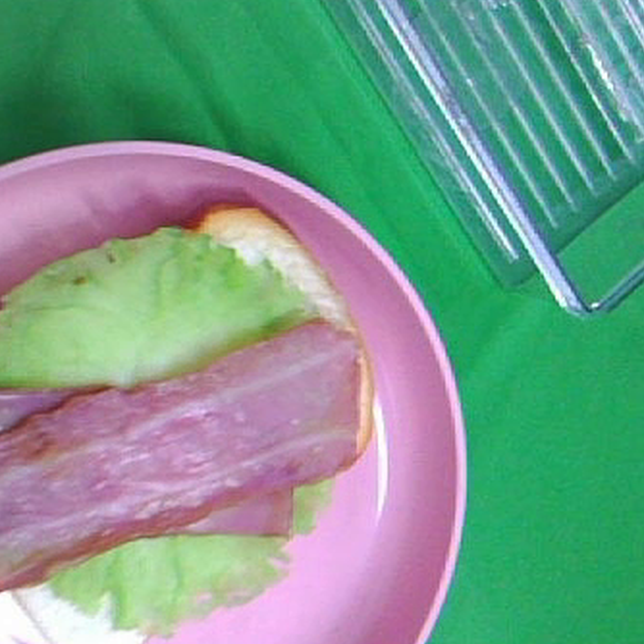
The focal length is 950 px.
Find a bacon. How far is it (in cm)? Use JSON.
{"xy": [116, 467], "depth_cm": 27.8}
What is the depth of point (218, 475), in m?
0.286
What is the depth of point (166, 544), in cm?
28.6
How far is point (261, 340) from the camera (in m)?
0.292
